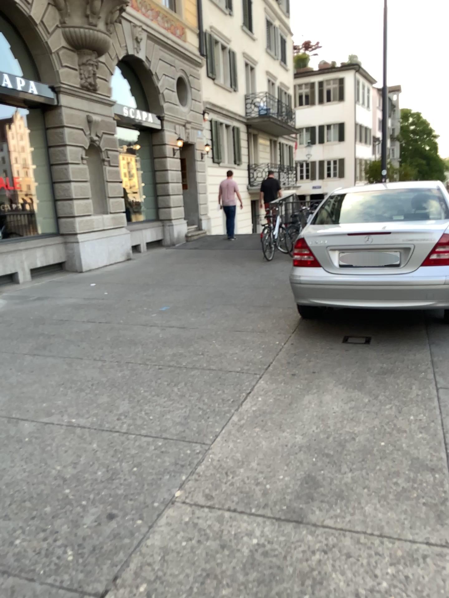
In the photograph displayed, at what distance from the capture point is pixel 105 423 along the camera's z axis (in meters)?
3.14

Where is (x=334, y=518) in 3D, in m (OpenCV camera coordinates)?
(0.47, 0.96, 2.14)

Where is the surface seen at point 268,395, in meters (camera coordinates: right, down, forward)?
(0.31, 0.69, 3.48)

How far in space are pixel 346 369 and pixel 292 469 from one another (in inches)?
60.9

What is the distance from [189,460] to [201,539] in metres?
0.62

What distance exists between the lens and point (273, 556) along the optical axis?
1.94m

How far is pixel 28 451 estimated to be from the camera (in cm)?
285

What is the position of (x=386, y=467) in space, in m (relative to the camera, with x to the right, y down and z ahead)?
(0.81, 0.86, 2.51)

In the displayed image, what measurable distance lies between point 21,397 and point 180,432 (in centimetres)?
138

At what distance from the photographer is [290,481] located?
2428 millimetres

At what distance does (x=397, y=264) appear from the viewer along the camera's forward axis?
4.29 metres

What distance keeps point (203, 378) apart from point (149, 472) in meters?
1.32

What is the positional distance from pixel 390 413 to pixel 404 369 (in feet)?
2.79

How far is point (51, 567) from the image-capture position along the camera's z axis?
6.38 feet

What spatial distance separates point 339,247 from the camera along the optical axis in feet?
14.5

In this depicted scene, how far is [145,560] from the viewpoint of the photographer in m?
1.96

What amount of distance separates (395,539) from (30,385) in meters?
2.86

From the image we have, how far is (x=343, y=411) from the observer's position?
3.17 metres
